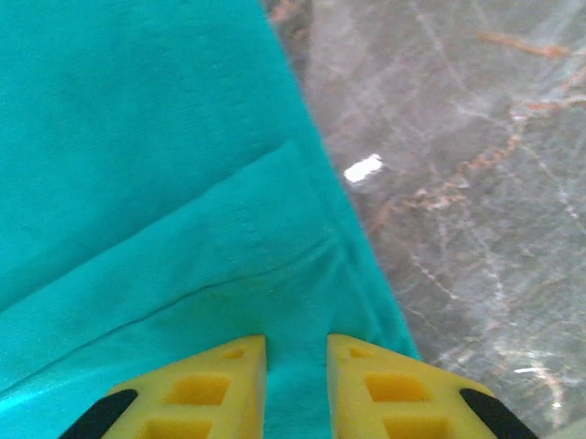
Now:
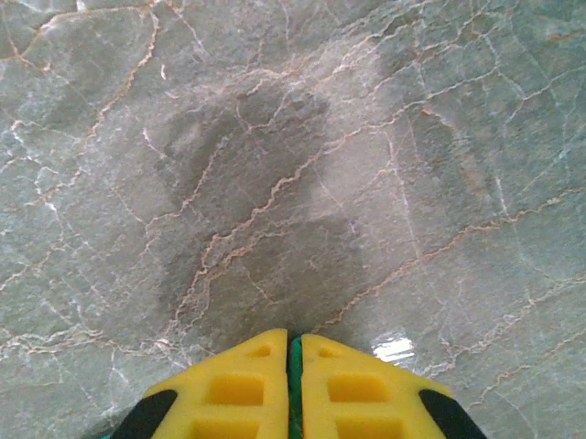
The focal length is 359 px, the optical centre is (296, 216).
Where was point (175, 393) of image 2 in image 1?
on the gripper
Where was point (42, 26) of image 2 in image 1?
out of view
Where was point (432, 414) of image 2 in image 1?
on the gripper
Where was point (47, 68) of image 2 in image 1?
out of view
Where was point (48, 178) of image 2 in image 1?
out of view
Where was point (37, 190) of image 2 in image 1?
out of view
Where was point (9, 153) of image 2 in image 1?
out of view
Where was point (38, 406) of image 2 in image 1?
out of view
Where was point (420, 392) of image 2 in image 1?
on the gripper
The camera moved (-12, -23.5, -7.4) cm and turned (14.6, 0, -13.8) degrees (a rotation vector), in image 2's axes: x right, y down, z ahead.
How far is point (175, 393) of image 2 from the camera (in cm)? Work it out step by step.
In image 1: it moves with the camera, so can't triangulate
Estimated depth ≈ 6.3 cm
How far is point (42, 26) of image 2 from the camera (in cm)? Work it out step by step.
In image 1: out of view, so can't triangulate
Estimated depth ≈ 7.3 cm
